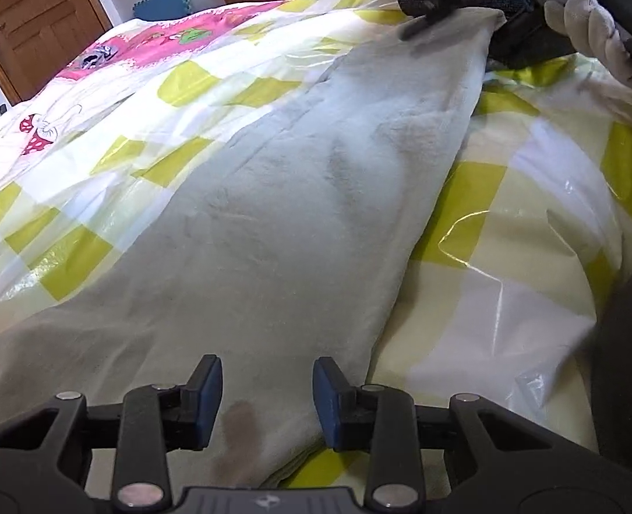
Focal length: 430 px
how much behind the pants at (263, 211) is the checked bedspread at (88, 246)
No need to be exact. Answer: approximately 8 cm
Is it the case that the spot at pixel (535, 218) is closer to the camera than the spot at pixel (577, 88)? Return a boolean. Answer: true
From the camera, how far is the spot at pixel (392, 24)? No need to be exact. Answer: approximately 44 cm
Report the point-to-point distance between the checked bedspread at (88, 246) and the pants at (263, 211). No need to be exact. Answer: approximately 16 cm
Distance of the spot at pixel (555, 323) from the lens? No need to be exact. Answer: approximately 14 cm
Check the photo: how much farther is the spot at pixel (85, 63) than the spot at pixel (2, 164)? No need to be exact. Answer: approximately 44 cm
